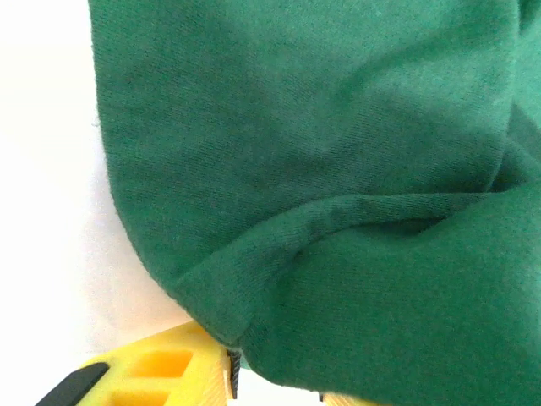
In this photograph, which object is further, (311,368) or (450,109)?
(450,109)

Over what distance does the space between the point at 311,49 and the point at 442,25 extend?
0.041 metres

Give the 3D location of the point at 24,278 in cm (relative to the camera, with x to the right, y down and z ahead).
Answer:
(-5.9, 1.8, 7.9)

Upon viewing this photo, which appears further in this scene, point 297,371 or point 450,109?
point 450,109

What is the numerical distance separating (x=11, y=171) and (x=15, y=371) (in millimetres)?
50

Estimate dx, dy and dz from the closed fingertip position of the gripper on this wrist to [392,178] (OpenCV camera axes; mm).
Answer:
(33, -42, 1)

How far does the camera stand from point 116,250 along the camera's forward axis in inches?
3.35

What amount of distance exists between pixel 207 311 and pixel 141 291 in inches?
1.05

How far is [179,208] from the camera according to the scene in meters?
0.080

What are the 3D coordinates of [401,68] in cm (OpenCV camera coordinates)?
(3.5, -3.6, 8.9)

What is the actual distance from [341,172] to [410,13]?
4.8cm

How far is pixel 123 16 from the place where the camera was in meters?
0.069

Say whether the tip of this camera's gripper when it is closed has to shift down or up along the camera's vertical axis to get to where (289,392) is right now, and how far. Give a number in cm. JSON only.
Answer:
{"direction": "down", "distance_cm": 2.9}

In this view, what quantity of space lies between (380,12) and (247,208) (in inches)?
2.49

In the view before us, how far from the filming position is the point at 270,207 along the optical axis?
0.285 ft

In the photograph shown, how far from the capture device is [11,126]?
0.073 m

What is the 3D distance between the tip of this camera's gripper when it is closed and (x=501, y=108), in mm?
90

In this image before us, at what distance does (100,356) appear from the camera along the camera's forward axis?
2.63 inches

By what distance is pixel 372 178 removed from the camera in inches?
3.65

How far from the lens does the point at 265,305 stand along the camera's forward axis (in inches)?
2.92

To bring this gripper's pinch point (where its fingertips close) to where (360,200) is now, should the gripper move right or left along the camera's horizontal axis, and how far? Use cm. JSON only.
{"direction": "right", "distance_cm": 2.2}

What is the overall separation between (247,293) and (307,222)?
0.023m

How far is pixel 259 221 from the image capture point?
86mm

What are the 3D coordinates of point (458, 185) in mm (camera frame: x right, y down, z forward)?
(56, -5, 99)
